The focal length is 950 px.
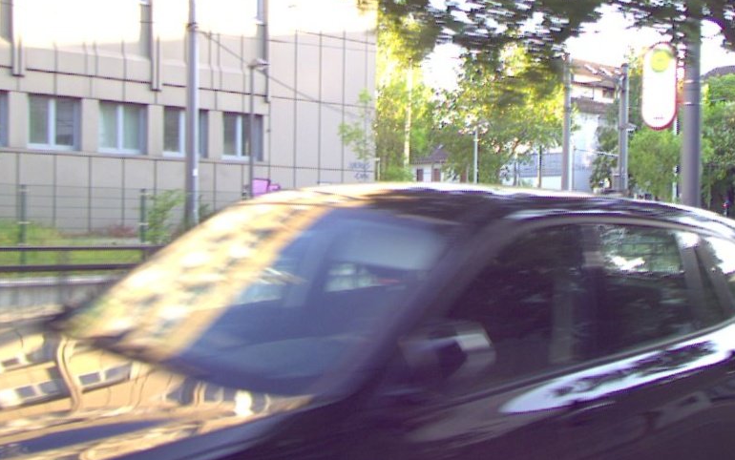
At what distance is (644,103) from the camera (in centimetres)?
1353

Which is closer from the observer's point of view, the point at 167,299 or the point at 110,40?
the point at 167,299

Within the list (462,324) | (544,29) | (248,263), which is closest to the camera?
(248,263)

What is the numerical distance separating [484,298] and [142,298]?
1.19 meters

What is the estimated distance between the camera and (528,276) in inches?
125

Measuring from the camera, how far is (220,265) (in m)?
2.97

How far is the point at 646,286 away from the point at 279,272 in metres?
1.65

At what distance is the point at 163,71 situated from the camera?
2948 centimetres

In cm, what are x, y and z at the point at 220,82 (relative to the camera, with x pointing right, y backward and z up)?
(-484, -3092, 465)

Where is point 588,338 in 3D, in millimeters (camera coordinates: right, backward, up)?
(875, -3809, -417)

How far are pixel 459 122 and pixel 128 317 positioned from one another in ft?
217

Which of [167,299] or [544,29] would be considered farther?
[544,29]

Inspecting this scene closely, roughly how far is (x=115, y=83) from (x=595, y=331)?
26.5 metres

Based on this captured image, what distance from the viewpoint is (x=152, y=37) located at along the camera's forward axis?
29.2 m

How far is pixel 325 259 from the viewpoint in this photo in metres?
2.89

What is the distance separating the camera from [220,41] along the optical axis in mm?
31125

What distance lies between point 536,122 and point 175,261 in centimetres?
6581

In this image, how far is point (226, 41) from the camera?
3120 centimetres

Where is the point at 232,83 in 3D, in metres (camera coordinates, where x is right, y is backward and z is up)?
(-4.50, -31.21, 4.67)

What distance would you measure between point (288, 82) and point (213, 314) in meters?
29.9

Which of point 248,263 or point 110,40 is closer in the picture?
point 248,263

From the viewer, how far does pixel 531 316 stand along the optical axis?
3260 millimetres

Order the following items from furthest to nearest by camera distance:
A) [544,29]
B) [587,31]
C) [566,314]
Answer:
[587,31], [544,29], [566,314]
